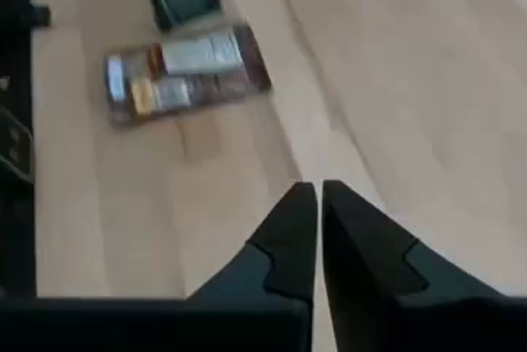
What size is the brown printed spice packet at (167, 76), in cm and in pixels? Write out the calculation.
Physical size: about 12.7 cm
Edge pixels: (106, 92), (261, 54)
Apparent size = sqrt((261 - 106)^2 + (92 - 54)^2) = 160 px
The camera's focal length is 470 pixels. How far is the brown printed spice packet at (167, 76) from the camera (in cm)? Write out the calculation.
Depth = focal length * physical size / apparent size = 470 * 12.7 / 160 = 37.3 cm
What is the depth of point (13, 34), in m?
0.42
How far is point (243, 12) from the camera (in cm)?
42.6
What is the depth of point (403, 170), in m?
0.33
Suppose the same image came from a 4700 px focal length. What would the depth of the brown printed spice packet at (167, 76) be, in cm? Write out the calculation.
Depth = focal length * physical size / apparent size = 4700 * 12.7 / 160 = 373.1 cm
